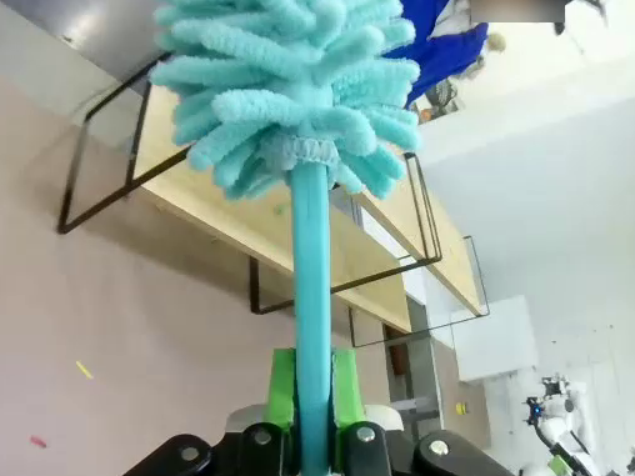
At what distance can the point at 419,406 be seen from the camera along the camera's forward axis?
206.3 centimetres

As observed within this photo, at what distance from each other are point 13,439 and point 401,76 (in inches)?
19.85

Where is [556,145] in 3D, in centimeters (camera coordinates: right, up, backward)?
(131.4, 52.1, -223.1)

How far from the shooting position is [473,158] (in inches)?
91.68

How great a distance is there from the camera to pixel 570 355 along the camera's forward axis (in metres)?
3.02

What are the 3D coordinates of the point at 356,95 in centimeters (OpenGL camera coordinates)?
(1.1, 4.0, -12.3)

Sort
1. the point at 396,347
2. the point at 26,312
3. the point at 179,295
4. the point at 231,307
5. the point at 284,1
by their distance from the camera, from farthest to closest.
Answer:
the point at 396,347 > the point at 231,307 > the point at 179,295 > the point at 26,312 > the point at 284,1

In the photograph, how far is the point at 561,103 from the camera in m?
1.97

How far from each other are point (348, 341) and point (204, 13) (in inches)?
42.18

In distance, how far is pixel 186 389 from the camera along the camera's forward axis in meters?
0.63

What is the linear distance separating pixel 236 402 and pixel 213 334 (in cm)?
12.2

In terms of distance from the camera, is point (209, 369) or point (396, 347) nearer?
point (209, 369)

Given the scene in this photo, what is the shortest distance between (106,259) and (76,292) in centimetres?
7.3

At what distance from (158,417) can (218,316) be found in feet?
0.71

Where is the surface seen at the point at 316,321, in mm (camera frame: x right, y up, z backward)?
(0, -22, -120)

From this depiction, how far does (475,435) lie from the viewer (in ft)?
7.54

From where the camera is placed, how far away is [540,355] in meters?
3.15

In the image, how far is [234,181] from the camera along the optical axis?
121 mm

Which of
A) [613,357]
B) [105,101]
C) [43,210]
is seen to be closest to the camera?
[43,210]

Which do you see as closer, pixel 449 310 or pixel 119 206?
pixel 119 206

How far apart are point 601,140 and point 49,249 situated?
261.3cm

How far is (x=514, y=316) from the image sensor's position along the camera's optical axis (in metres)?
2.30

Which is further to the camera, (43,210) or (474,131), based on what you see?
(474,131)
